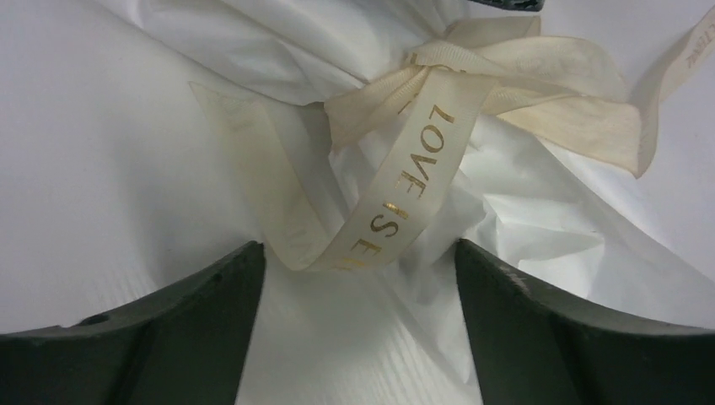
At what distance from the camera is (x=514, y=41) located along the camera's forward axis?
0.408 feet

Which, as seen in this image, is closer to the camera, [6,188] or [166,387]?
[166,387]

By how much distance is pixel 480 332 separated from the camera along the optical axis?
114 mm

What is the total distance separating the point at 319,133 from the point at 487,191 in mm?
77

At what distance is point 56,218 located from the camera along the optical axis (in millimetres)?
132

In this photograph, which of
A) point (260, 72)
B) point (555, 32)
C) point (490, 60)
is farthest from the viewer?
point (555, 32)

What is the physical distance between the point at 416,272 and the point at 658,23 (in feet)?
0.870

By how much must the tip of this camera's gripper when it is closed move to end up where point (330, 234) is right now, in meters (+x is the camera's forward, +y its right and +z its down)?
(0.013, -0.012, -0.005)

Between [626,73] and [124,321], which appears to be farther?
[626,73]

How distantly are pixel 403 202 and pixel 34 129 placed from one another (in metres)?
0.138

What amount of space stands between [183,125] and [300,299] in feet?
0.288

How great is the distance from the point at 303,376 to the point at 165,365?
91 mm

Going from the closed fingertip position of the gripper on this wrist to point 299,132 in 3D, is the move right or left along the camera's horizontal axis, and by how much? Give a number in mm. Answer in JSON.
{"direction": "left", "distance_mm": 27}

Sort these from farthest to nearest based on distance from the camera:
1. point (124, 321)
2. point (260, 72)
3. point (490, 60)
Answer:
point (260, 72), point (490, 60), point (124, 321)

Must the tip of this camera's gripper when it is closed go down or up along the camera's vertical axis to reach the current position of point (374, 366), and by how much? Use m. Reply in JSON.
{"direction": "down", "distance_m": 0.054}

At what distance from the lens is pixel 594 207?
0.483ft

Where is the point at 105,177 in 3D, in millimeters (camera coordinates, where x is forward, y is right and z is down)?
(139, -99, -10)

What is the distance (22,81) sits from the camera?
134mm

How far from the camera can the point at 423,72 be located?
11.9 centimetres

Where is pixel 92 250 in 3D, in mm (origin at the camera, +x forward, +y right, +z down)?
(135, -101, 17)

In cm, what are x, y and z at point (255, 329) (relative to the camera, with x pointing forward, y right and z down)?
(14.9, -4.4, 5.2)

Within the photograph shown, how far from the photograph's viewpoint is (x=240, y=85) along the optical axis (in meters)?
0.156

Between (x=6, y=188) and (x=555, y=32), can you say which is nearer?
(x=6, y=188)

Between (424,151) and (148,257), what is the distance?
0.112 meters

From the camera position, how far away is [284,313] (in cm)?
15.3

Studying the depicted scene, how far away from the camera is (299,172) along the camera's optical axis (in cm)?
16.2

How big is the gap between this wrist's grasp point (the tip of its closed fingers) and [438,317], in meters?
0.046
